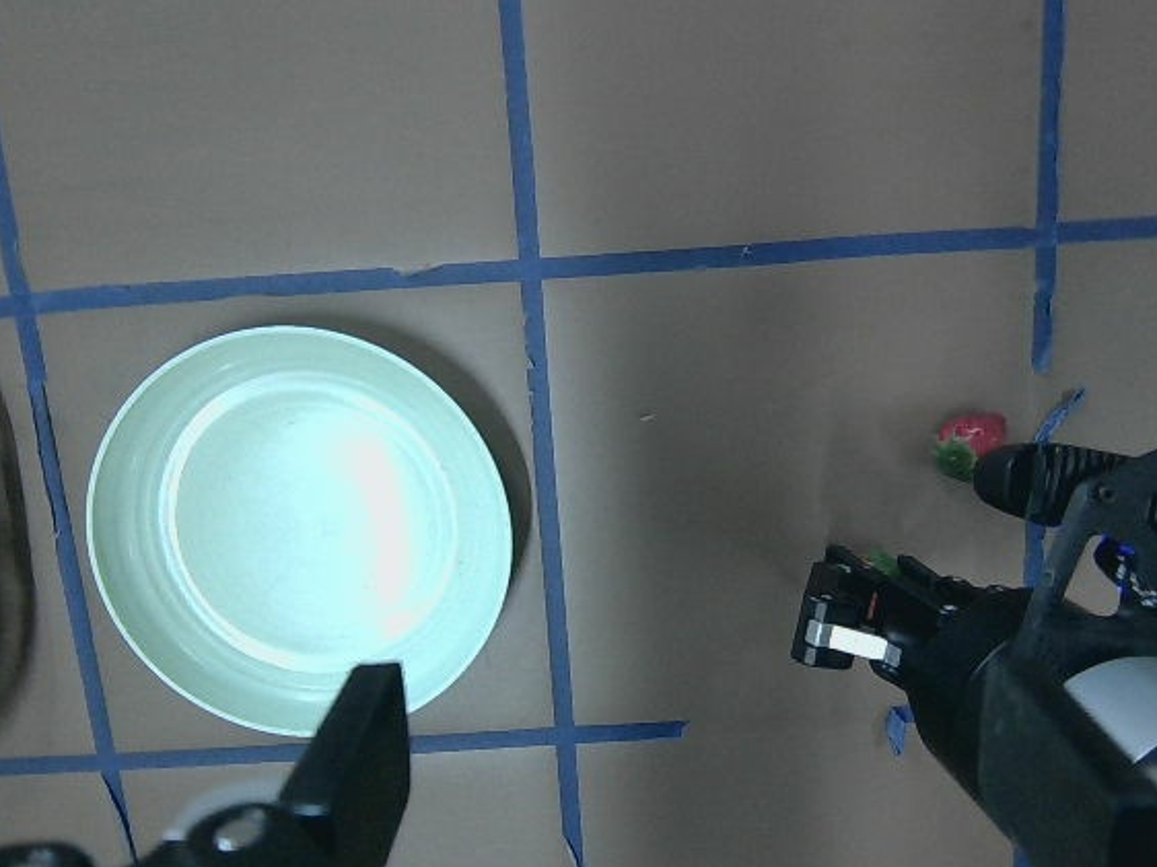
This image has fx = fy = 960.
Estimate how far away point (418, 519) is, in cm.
46.8
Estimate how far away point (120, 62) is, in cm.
42.6
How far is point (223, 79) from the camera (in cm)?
42.7
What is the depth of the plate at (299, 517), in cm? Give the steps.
True size ≈ 19.6 cm
Edge pixels: (96, 574), (498, 480)
Size in pixels = √((498 - 96)² + (574 - 480)²) = 413 px
Distance from the camera = focal length · true size / size in pixels = 960 · 19.6 / 413 = 45.6 cm
